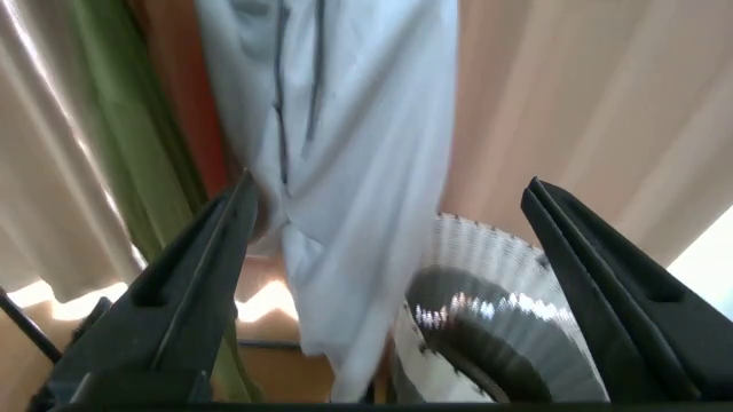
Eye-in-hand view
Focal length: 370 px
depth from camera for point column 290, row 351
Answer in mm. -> It's about 933 millimetres away.
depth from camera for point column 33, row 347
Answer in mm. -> It's about 912 millimetres away.
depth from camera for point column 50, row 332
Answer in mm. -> It's about 940 millimetres away.
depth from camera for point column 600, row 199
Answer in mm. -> It's about 854 millimetres away.
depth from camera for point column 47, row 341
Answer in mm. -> It's about 835 millimetres away.
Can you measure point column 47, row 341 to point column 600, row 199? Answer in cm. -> ~130.4 centimetres
